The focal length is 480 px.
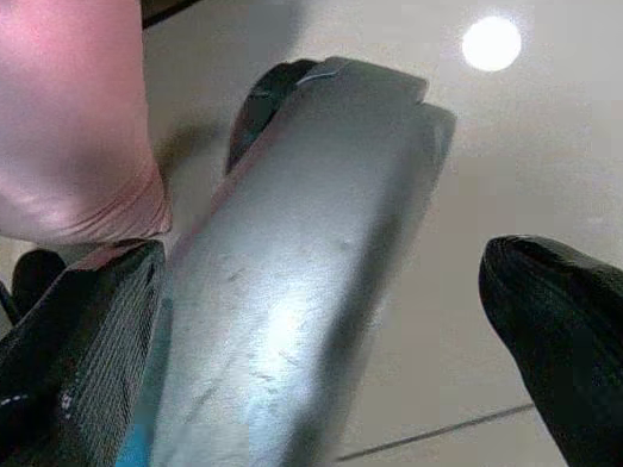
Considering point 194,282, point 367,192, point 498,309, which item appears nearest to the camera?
point 498,309

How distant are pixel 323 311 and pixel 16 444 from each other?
7.9 cm

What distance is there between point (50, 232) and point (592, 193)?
1.547 feet

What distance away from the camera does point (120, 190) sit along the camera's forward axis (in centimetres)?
41.7

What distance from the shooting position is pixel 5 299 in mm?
440

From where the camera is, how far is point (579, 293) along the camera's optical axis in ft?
0.250

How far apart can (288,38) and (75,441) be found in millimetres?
484

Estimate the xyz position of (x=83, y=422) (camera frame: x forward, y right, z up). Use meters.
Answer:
(0.063, -0.030, -0.025)

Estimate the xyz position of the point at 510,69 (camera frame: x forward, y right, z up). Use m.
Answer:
(0.452, 0.184, 0.152)

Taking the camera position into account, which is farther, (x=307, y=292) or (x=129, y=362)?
(x=307, y=292)

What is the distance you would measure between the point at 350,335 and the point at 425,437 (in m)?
0.357

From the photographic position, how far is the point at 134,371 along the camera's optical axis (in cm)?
8.3

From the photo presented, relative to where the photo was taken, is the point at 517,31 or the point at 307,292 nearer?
the point at 307,292

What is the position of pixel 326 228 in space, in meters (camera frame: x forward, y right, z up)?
(0.136, 0.004, 0.001)

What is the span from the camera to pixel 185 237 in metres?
0.138

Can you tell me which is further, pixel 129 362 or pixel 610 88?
pixel 610 88

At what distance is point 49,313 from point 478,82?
1.509 ft

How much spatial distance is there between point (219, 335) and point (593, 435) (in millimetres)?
77

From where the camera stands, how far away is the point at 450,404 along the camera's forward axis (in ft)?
1.422

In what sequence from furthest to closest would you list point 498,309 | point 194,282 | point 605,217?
point 605,217 > point 194,282 > point 498,309

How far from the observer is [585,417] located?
0.078 meters

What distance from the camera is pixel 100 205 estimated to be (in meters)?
0.412

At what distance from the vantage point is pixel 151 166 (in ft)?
1.516
